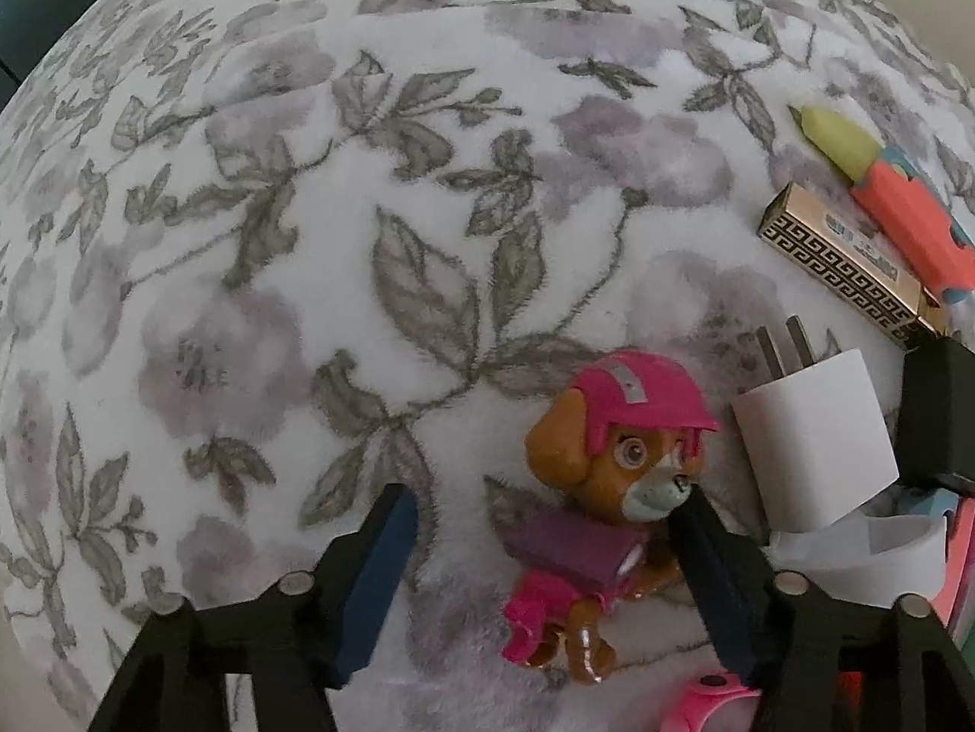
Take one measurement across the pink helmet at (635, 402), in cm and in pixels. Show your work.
Actual size ≈ 2.6 cm
Edges: (586, 402), (704, 403)
Size in the image = √((704 − 586)² + (403 − 402)²) = 118 px
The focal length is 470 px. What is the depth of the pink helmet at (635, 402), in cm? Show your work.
Depth = focal length × actual size ÷ size in the image = 470 × 2.6 ÷ 118 = 10.4 cm
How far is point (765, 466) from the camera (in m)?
0.114
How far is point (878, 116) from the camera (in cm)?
16.3
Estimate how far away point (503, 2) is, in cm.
16.3
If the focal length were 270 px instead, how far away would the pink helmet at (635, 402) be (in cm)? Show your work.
Depth = focal length × actual size ÷ size in the image = 270 × 2.6 ÷ 118 = 5.9 cm
